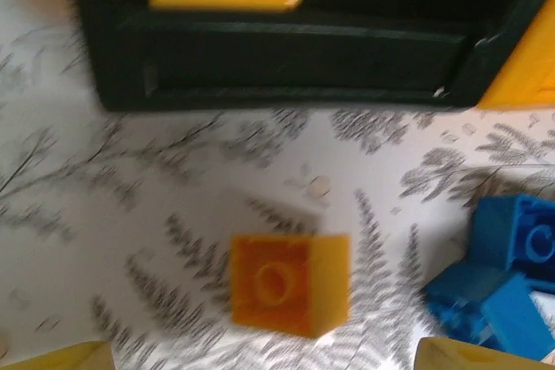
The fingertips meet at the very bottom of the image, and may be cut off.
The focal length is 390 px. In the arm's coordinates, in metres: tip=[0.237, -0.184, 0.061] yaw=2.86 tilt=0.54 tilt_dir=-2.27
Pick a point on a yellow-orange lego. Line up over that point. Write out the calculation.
Yellow-orange lego: at (288, 283)
Where the gripper would land: (237, 321)
Gap right in the picture ≈ 0.014 m
Gap up in the picture ≈ 0.014 m
Picture right, in the arm's axes = (cos(yaw), sin(yaw)) = (cos(2.86), sin(2.86)) = (-0.961, 0.278)
Picture up, in the arm's axes = (-sin(yaw), cos(yaw)) = (-0.278, -0.961)
Move = gap right × picture right + gap up × picture up = 0.014 × (-0.961, 0.278) + 0.014 × (-0.278, -0.961) = (-0.017, -0.010) m
Goal = tip + move = (0.237, -0.184) + (-0.017, -0.010) = (0.220, -0.194) m
Distance to move = √((-0.017)² + (-0.010)²) = 0.01972 m
Lined up already (within 0.02 m)? 0.01972 < 0.02, so yes
